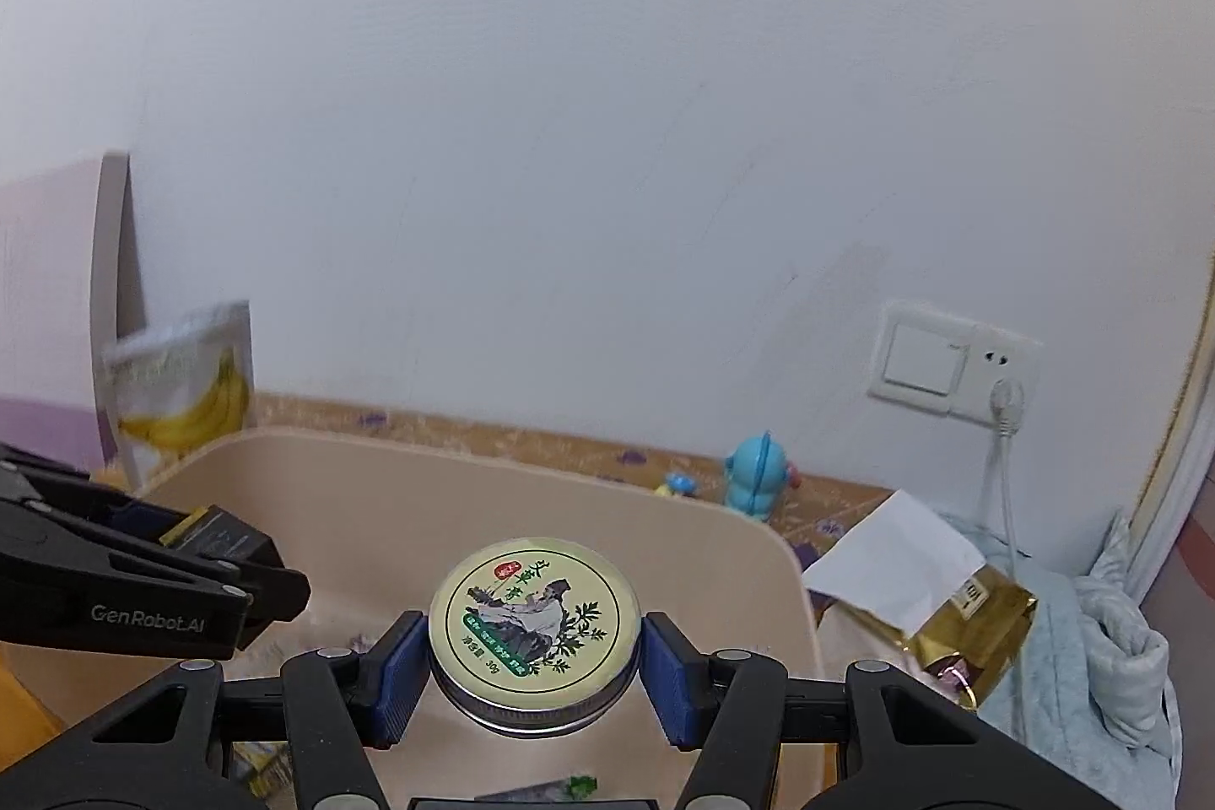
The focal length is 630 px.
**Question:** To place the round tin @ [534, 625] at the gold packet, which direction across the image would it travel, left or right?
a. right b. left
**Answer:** a

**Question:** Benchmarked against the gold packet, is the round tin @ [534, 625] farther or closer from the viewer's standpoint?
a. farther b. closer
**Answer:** b

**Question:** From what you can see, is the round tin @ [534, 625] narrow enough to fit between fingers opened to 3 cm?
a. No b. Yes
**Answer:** a

